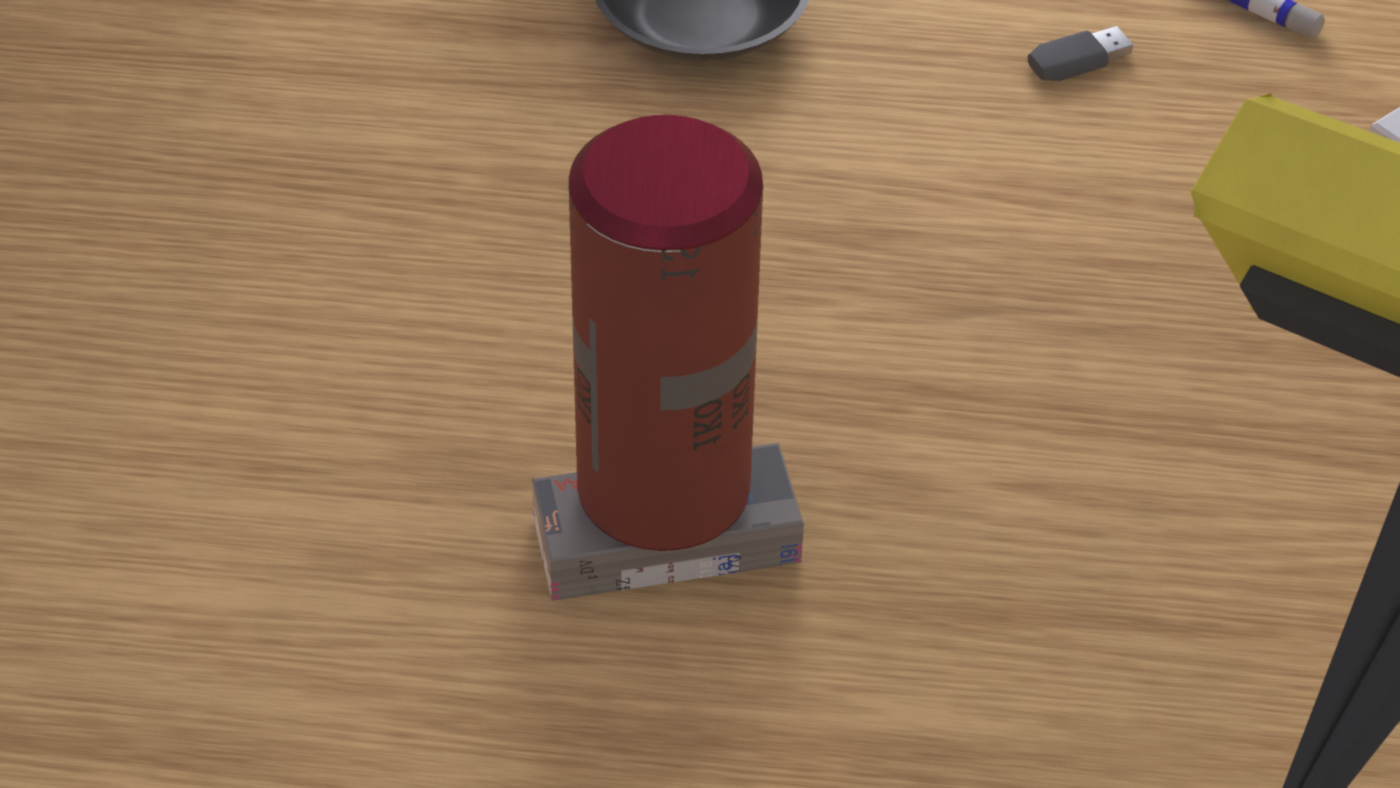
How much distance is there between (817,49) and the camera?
39.81 inches

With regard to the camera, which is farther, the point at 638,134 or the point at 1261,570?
the point at 1261,570

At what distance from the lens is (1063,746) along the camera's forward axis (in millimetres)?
797

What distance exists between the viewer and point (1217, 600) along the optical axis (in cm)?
83.5

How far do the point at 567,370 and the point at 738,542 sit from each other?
0.339ft

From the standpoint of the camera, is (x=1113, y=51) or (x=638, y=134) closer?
(x=638, y=134)

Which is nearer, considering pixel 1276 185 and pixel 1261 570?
pixel 1276 185

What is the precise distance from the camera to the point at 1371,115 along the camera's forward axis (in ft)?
3.249

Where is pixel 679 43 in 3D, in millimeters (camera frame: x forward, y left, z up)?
(1006, 8, 130)

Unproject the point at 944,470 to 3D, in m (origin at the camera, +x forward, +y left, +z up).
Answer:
(0.870, -0.078, -0.024)

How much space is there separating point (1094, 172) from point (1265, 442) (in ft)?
0.445

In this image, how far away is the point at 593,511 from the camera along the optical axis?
2.677 ft

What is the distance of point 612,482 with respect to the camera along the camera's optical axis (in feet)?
2.618

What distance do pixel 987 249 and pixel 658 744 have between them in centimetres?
23.8

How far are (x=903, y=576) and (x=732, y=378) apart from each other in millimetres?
107

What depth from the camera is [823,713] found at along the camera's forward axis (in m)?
0.804

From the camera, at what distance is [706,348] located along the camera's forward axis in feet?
2.472
